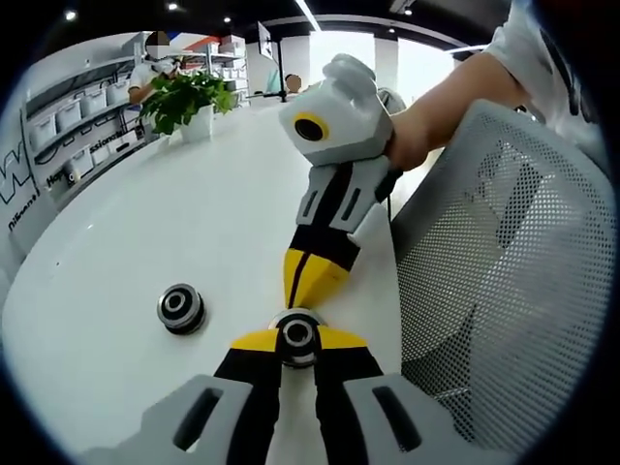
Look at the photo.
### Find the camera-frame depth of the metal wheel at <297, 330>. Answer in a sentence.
Seen from the camera, the metal wheel at <297, 330> lies at a depth of 128 mm.

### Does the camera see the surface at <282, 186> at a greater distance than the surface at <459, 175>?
Yes

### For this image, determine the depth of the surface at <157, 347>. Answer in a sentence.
From the look of it, the surface at <157, 347> is 120 mm from the camera.

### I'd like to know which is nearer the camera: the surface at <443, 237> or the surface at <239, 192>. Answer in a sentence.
Of the surface at <443, 237> and the surface at <239, 192>, the shallower in depth is the surface at <443, 237>.

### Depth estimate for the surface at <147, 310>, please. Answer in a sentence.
The surface at <147, 310> has a depth from the camera of 145 mm.

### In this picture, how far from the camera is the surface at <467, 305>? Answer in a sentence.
The range from the camera to the surface at <467, 305> is 118 mm.

